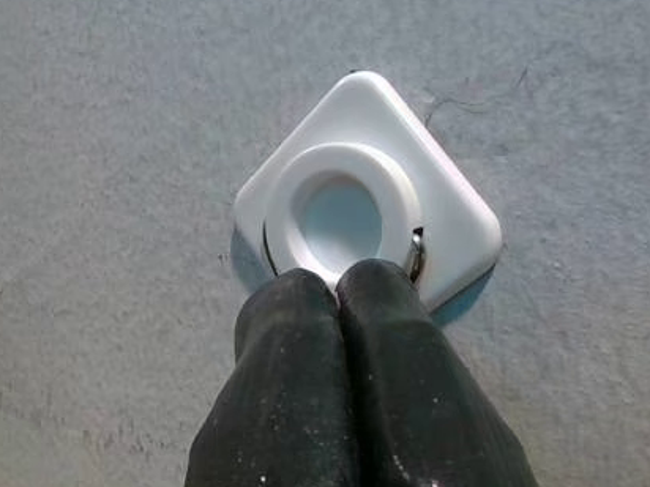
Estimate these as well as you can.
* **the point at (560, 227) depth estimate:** 3.8 inches
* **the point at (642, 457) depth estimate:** 3.7 inches
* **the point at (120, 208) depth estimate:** 5.9 inches
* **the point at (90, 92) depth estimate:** 5.9 inches
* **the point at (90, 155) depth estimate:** 6.1 inches
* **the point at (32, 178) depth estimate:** 6.6 inches
